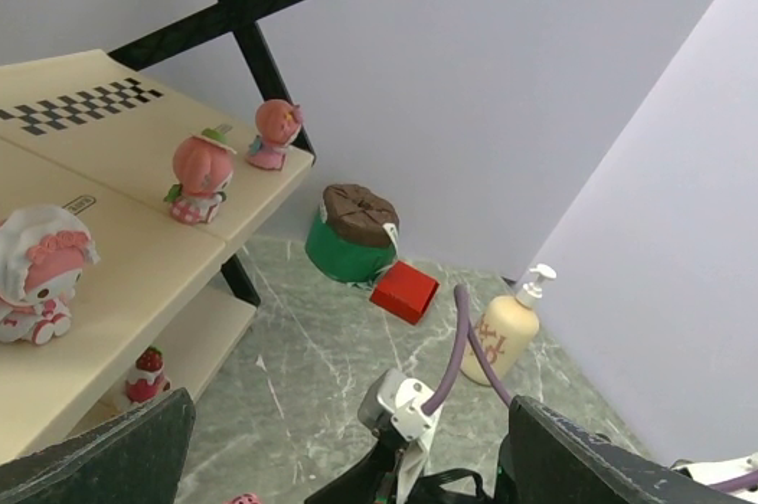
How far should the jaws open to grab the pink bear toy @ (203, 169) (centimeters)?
3.6cm

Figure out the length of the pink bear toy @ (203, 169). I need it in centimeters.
6.4cm

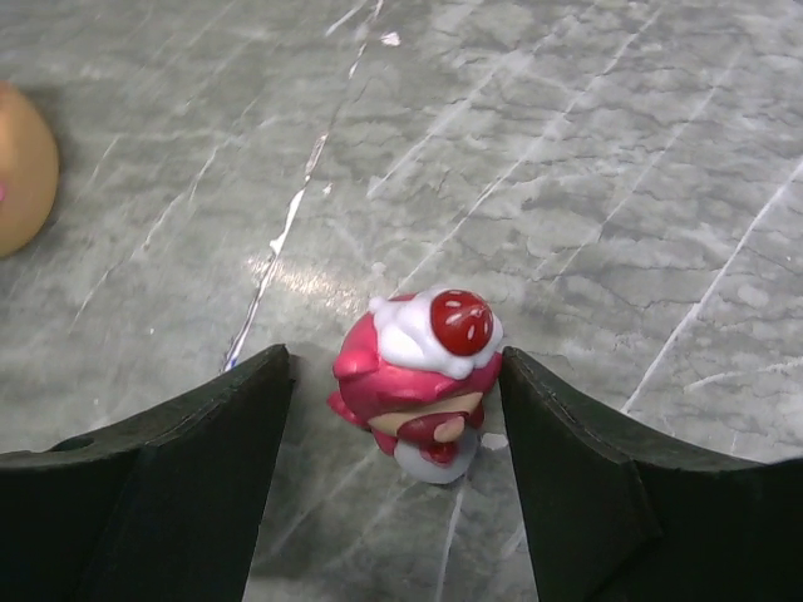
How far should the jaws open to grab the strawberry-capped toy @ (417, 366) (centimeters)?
3.8cm

